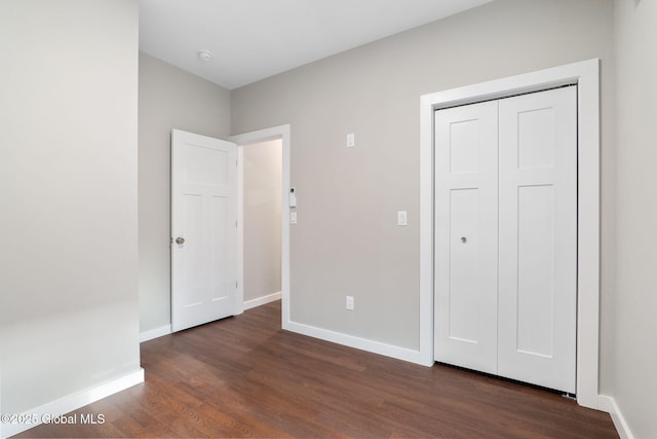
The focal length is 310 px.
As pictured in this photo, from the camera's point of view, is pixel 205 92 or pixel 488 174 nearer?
pixel 488 174

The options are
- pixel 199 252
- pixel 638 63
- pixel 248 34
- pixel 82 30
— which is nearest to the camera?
pixel 638 63

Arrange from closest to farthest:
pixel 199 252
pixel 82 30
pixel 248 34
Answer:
pixel 82 30
pixel 248 34
pixel 199 252

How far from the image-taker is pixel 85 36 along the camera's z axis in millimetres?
1951

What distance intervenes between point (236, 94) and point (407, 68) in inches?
84.5

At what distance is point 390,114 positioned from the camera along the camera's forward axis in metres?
2.62

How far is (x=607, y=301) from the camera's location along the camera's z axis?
1840 millimetres

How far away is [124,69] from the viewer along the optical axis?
2129 millimetres

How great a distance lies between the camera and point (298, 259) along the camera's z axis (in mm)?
3180

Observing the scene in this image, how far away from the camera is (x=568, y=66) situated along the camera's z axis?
1.93 metres

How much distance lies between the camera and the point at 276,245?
4531mm

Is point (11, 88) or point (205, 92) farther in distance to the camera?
point (205, 92)

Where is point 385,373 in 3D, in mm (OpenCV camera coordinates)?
(428, 1157, 2320)

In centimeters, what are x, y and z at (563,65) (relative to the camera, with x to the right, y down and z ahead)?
(149, -98, 196)

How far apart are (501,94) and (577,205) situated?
35.5 inches

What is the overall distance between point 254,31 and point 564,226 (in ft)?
9.04

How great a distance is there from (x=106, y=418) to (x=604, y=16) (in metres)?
3.78

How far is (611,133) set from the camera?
1824 millimetres

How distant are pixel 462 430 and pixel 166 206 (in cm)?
306

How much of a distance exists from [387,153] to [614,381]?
2071 mm

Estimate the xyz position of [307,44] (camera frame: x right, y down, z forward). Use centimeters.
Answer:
(-19, -157, 278)

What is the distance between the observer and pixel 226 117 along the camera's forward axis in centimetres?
375

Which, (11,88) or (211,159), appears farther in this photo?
(211,159)
